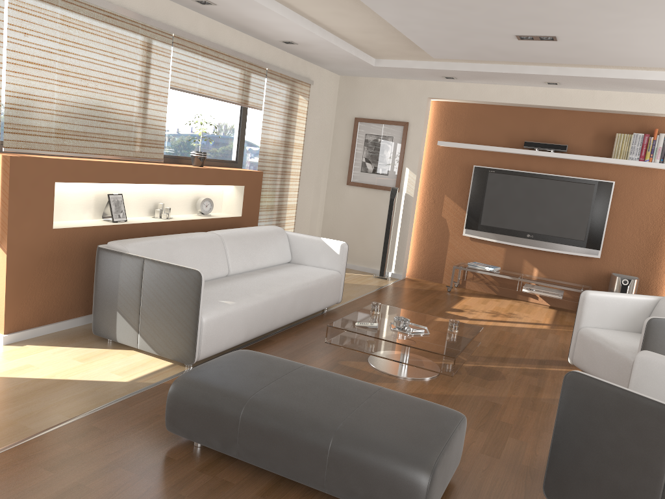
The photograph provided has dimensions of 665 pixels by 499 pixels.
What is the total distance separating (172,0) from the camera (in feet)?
15.2

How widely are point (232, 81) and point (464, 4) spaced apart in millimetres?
2522

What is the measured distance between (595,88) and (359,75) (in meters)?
2.80

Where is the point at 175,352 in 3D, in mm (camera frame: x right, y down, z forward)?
(-992, 648, 3627)

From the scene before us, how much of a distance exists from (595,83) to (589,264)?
6.80 feet

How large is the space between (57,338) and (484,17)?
3.67m

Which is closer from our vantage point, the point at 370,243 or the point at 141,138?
the point at 141,138

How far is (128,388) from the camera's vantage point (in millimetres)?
3281

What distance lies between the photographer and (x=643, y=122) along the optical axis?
6.37 meters

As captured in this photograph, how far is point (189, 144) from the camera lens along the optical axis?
18.1 ft

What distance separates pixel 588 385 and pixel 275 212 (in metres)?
4.71

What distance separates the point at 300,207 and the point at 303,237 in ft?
5.44

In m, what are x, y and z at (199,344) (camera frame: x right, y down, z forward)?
(-0.83, 0.59, 3.61)

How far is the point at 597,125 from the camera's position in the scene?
6.57 meters

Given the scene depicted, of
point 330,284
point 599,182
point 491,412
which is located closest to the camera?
point 491,412

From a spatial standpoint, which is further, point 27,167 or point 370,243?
point 370,243

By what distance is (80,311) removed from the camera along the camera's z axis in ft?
13.8

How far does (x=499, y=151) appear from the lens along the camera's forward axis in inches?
270

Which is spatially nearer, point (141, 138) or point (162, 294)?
point (162, 294)

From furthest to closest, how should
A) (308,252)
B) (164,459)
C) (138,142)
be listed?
(308,252)
(138,142)
(164,459)

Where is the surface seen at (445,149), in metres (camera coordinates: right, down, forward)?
(1.44, -1.27, 7.33)

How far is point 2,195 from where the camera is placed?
3.58 metres

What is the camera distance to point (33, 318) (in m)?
3.87
